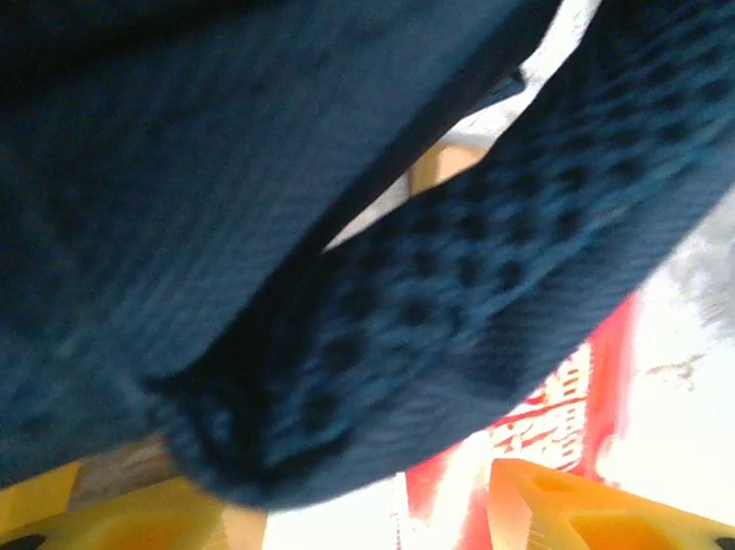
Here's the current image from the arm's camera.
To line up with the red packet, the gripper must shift right.
